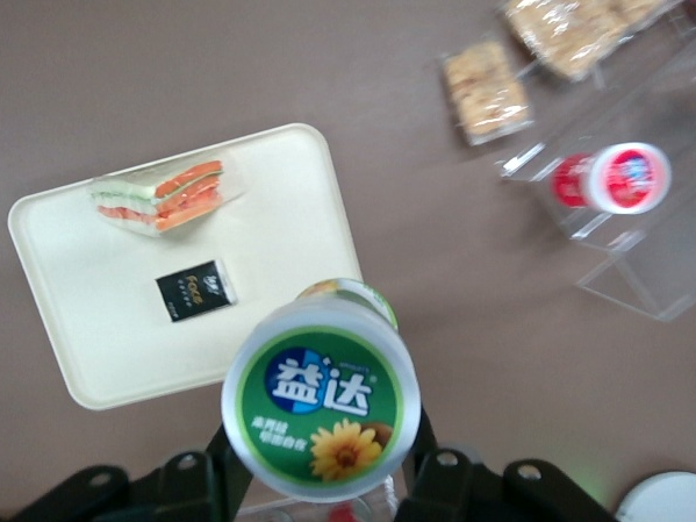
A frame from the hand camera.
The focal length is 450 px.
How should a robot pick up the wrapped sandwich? It should grip it gently by the sides so that the soft bread and filling don't get squashed.
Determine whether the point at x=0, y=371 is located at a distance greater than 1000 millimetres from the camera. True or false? false
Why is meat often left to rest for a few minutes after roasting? Resting helps the meat keep more of its juices when it is sliced.
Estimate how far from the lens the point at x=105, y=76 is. 509 millimetres
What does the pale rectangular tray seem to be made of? It seems to be made of smooth, hard plastic.
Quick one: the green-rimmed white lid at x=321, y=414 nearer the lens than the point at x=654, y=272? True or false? true
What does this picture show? A gripper holds a container with a green flower label above a grey-brown table with a white tray holding a sandwich and a small black packet, with wrapped snacks, a red-and-white bottle and clear plastic pieces to the right.
